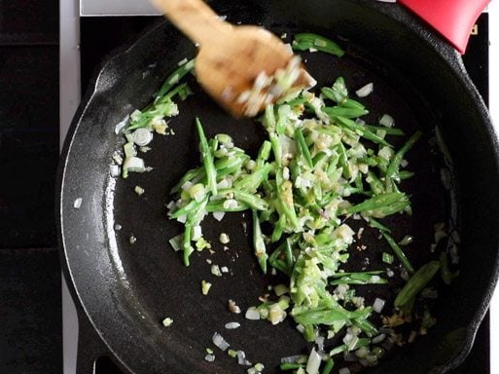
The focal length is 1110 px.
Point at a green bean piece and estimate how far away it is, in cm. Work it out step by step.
Position in the image: (207, 159)
Opposite edges: (196, 117), (215, 195)
Apparent span = √((215 - 196)² + (195 - 117)²) = 80 px
Actual span ≈ 5.0 cm
Depth = focal length × actual span / apparent span = 1110 × 5.0 / 80 = 69.4 cm
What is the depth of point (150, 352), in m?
0.71
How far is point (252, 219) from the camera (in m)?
0.70
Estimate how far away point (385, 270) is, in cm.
70.8
